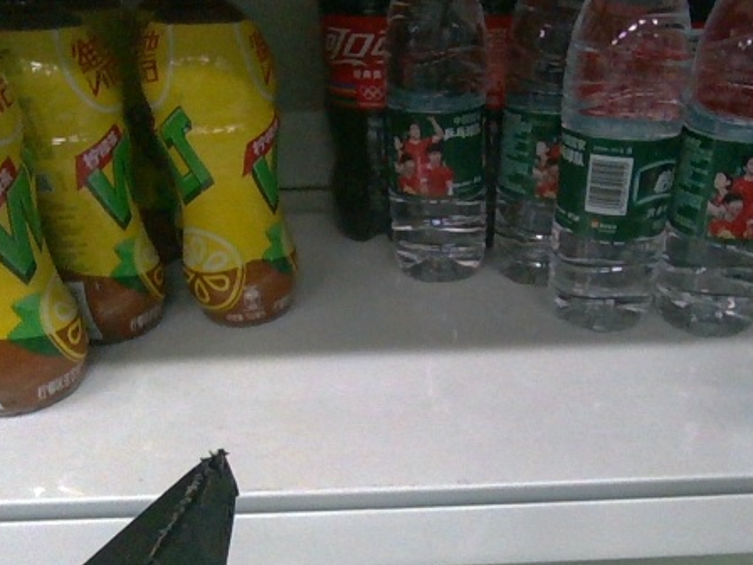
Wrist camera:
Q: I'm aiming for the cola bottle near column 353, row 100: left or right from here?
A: left
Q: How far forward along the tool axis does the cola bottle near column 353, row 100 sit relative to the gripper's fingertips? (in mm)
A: approximately 393 millimetres
